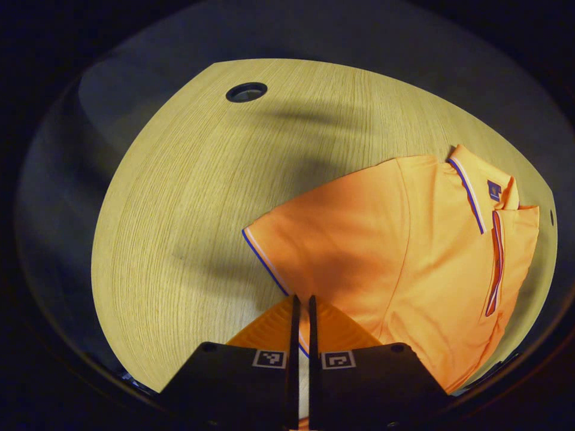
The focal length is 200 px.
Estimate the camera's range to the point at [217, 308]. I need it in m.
0.148 m
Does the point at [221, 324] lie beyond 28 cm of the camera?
no
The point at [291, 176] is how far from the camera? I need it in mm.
177 mm
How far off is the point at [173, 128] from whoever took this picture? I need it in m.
0.199 m
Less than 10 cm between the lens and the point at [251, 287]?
no
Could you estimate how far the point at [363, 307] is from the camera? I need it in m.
0.136 m
